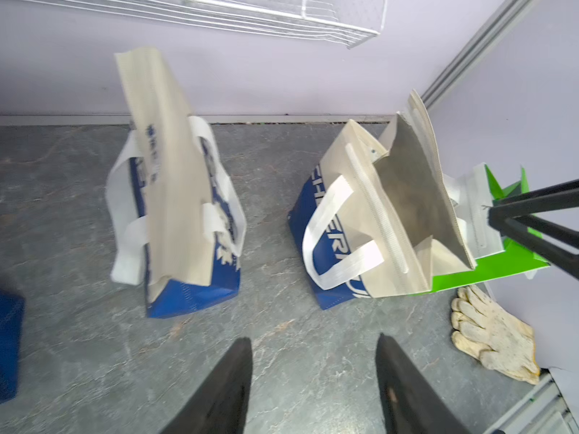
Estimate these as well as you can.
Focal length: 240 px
Input: Measured only along the gripper's pointing direction, how far away from the fingertips is the green bag near column 517, row 259, in centimetres? Answer in a sentence.
Output: The approach-axis offset between the TCP and the green bag near column 517, row 259 is 18.2 centimetres.
Input: Measured only along the gripper's pointing direction, how far away from the fingertips is the white handle strap near column 365, row 258, in centimetres? Answer in a sentence.
Output: The approach-axis offset between the TCP and the white handle strap near column 365, row 258 is 16.5 centimetres.
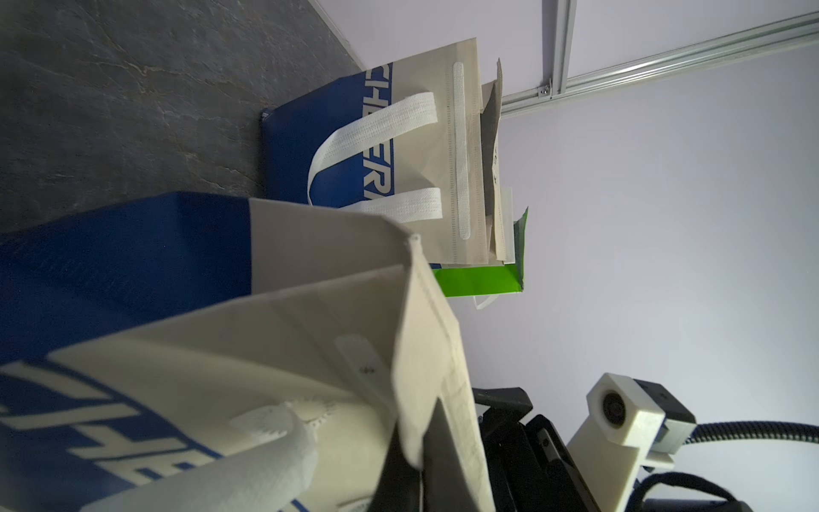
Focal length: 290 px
Input: Measured only along the gripper's pointing direction, how far away from the fingertips is the green bag near column 467, row 281, in centimetres? Answer in a sentence.
Output: The approach-axis offset between the TCP and the green bag near column 467, row 281 is 27.9 centimetres.
Input: Measured only along the gripper's pointing direction, how far away from the fingertips is the white handle strap near column 416, row 205, in centimetres? Answer in a sentence.
Output: The approach-axis offset between the TCP and the white handle strap near column 416, row 205 is 17.9 centimetres.
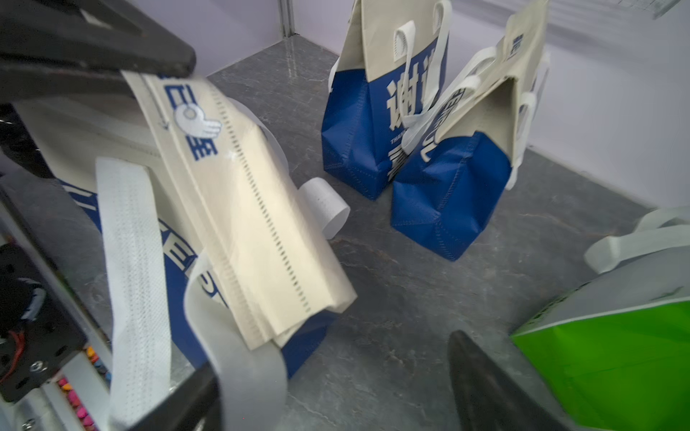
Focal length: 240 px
Input: Measured only along the gripper's pointing direction, how far away from the fingertips is the green bag near column 605, row 343, in centimetres? Answer in a sentence.
Output: The approach-axis offset between the TCP and the green bag near column 605, row 343 is 8.7 centimetres.
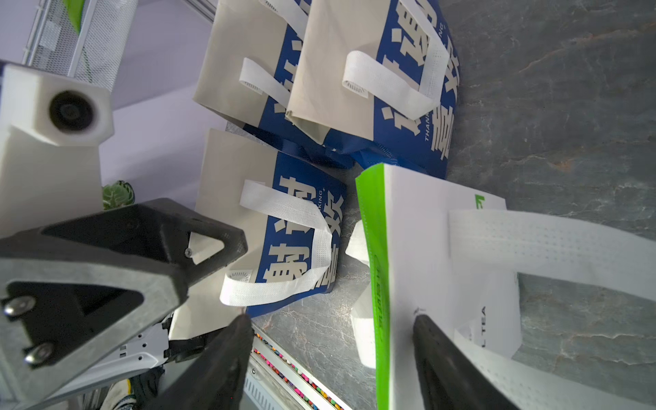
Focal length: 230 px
Input: Measured only along the gripper's pointing direction, how far away from the fingertips is the bag near column 288, row 218, in centimetres? Answer in a sentence.
Output: The approach-axis offset between the TCP and the bag near column 288, row 218 is 15.1 centimetres.
